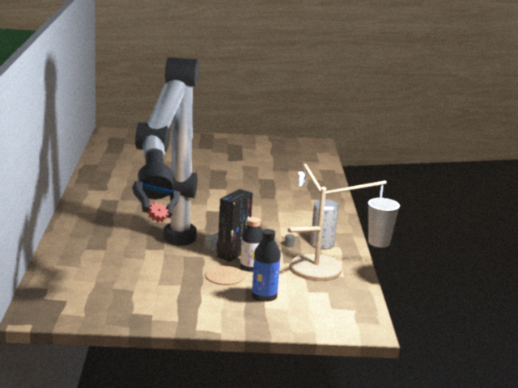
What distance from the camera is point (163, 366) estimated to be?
10.883ft

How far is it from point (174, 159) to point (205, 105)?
2.813 meters

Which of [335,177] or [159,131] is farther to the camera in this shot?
[335,177]

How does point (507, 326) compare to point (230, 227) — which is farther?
point (507, 326)

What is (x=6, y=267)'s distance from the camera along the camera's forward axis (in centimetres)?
200.1

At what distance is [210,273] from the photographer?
7.373 ft

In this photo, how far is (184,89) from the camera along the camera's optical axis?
2.211 meters

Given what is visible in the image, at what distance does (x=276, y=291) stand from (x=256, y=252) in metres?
0.111

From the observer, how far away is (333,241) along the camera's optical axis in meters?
2.434

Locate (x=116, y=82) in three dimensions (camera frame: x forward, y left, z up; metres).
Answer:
(4.914, 0.769, 0.603)

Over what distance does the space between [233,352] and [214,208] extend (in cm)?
96.4

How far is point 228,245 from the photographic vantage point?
90.96 inches

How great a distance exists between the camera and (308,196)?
278.0 centimetres

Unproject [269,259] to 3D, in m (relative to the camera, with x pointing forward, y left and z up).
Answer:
(2.096, -0.023, -0.152)

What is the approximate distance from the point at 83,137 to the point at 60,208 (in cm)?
51.8

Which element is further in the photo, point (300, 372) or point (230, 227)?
point (300, 372)

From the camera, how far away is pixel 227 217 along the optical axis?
2286mm

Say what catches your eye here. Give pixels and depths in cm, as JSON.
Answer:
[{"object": "bottle", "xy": [266, 268], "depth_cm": 210.4}, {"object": "coaster", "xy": [225, 276], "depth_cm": 224.0}]
